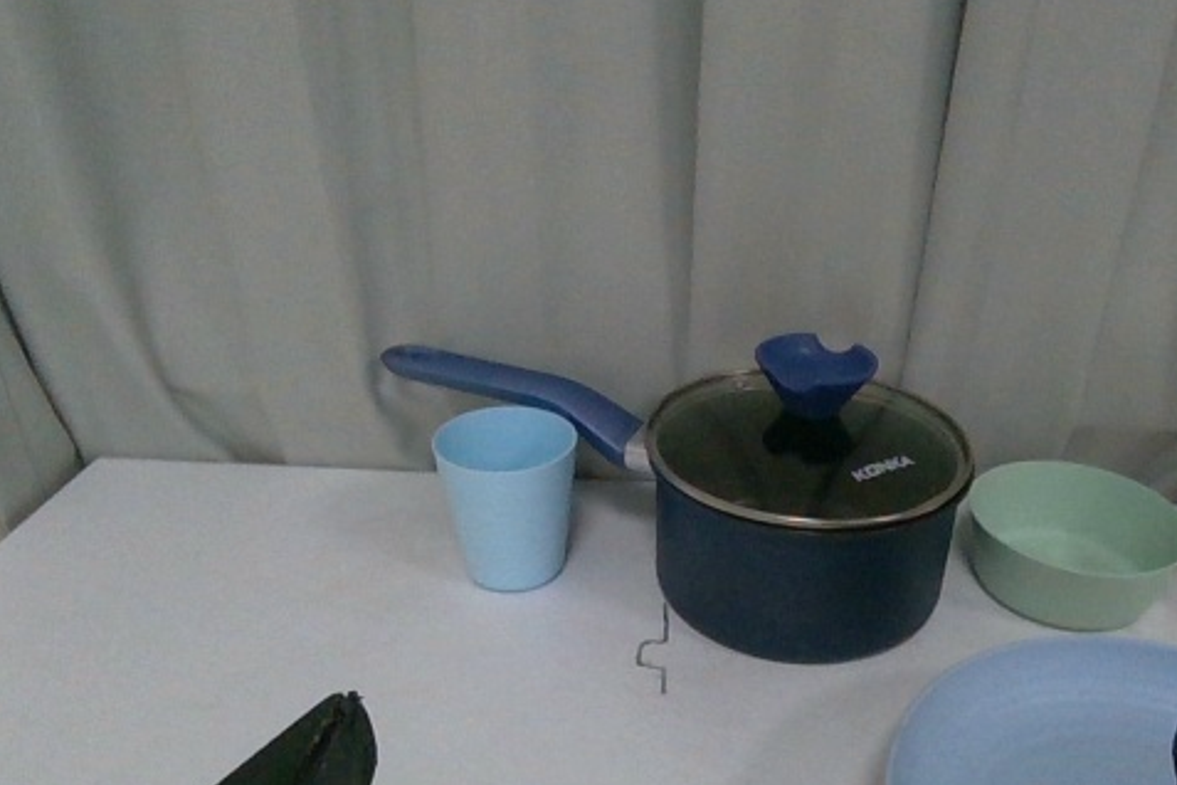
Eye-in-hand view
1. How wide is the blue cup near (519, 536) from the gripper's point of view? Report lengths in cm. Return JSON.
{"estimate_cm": 7}
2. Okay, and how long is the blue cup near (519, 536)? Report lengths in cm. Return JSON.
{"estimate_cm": 10}
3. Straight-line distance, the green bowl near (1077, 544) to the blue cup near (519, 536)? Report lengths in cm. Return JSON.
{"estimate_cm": 33}
